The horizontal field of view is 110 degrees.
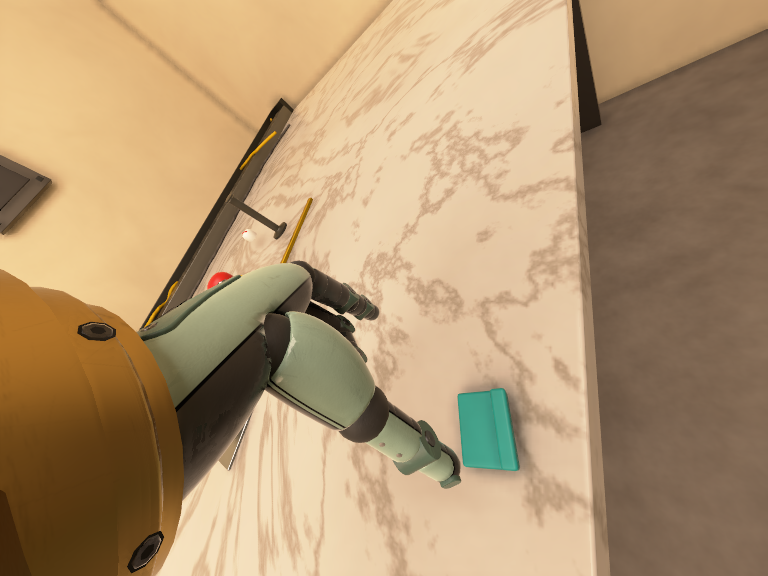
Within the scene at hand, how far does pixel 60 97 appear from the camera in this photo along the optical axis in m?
1.056

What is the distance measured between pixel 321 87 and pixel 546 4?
42.10 inches

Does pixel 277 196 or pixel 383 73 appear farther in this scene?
pixel 277 196

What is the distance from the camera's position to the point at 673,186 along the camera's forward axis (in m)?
0.793

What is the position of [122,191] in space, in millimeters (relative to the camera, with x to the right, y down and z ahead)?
(-1116, -412, 1158)

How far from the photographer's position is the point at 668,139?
858 millimetres

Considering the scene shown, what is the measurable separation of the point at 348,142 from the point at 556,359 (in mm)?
575

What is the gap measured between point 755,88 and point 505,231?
3.994ft

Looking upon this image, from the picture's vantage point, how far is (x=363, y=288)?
12.12 inches

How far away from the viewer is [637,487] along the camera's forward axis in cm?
59.2

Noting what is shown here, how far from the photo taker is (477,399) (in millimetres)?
165

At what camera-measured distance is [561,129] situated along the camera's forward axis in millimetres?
223

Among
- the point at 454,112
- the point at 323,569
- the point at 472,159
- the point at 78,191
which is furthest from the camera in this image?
the point at 78,191

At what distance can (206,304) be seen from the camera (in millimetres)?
68

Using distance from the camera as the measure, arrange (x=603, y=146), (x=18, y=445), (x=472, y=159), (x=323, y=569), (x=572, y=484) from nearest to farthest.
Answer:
1. (x=18, y=445)
2. (x=572, y=484)
3. (x=323, y=569)
4. (x=472, y=159)
5. (x=603, y=146)

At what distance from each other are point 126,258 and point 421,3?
1398mm

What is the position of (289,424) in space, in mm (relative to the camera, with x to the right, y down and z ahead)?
(-100, 145, 288)

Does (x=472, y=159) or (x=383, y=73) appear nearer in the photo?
(x=472, y=159)

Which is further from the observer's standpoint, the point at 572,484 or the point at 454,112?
the point at 454,112

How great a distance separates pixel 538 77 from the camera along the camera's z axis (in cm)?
26.9

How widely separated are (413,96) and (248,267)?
0.511 m

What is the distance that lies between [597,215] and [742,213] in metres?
0.295

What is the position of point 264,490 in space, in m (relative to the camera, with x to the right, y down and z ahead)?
(-0.118, 0.200, 0.268)
